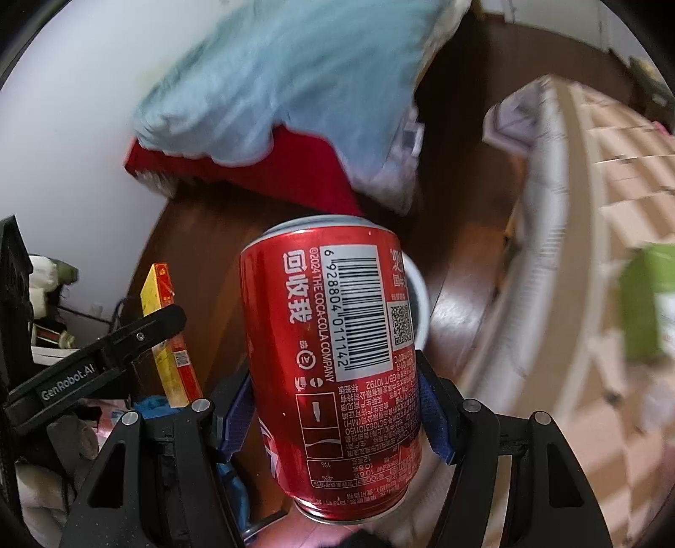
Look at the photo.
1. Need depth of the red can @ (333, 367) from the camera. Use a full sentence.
From where the picture was taken, the red can @ (333, 367) is about 7.5 centimeters away.
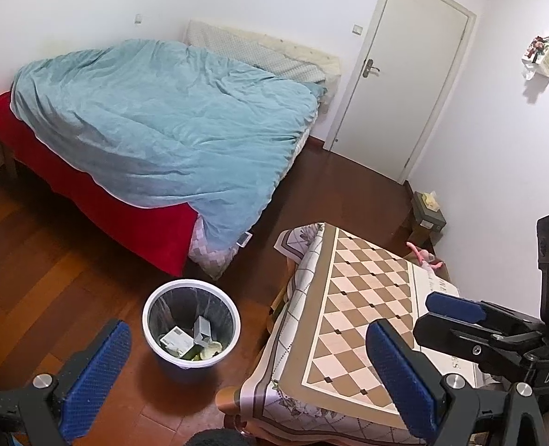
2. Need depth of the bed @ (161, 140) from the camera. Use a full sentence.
From where the picture was taken, the bed @ (161, 140) is about 75.7 centimeters away.
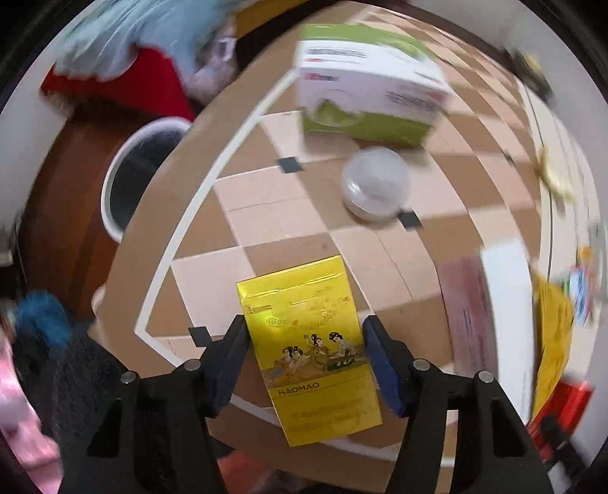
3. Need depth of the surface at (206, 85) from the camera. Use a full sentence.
From where the picture was taken, the surface at (206, 85) is about 40.4 centimeters away.
